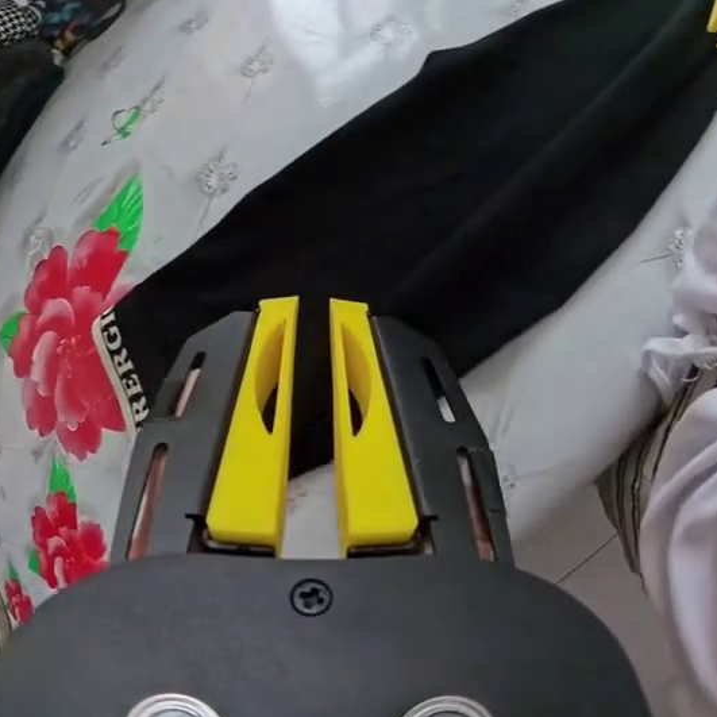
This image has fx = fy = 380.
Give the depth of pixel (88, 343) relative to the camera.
11.8 inches.
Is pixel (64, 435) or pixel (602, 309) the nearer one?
Pixel (602, 309).
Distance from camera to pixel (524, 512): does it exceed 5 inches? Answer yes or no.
Yes.
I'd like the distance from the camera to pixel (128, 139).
12.2 inches.
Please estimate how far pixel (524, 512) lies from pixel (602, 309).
5.4 inches.
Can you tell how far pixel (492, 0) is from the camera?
9.6 inches.
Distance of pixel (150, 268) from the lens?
11.4 inches.
